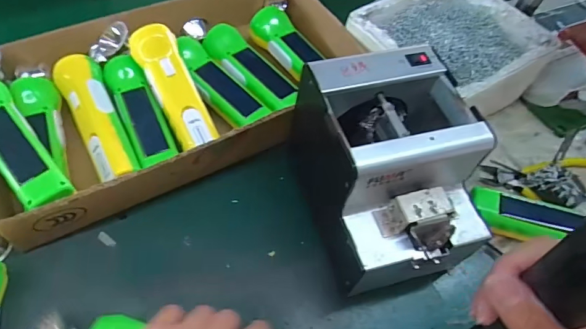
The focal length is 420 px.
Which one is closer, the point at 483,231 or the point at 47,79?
the point at 483,231

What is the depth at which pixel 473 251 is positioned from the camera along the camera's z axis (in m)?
0.41

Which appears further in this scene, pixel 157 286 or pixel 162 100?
pixel 162 100

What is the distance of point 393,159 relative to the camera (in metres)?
0.33

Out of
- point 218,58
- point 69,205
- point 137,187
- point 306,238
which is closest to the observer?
point 69,205

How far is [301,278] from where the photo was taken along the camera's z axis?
41.2 centimetres

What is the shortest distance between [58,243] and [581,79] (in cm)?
62.4

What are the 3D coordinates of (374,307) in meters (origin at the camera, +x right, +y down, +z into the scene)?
(0.078, 0.139, 0.407)

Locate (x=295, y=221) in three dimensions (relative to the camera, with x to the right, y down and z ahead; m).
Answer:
(0.001, 0.061, 0.441)

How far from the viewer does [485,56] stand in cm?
48.9

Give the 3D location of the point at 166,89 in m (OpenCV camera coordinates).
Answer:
(-0.137, -0.081, 0.445)

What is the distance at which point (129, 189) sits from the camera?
387 mm

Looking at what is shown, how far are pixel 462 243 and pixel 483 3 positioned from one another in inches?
13.57

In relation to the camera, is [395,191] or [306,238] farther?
[306,238]

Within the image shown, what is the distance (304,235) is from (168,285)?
0.475ft

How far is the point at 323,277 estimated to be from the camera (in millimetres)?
414

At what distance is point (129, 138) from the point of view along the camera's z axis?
435mm

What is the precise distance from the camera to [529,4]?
0.58 meters

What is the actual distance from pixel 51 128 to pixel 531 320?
44.1 cm

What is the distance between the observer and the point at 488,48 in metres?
0.51

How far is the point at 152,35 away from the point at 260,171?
0.19m

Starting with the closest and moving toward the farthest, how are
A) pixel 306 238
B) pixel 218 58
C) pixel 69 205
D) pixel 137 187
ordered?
1. pixel 69 205
2. pixel 137 187
3. pixel 306 238
4. pixel 218 58

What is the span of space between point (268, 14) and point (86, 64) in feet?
0.76
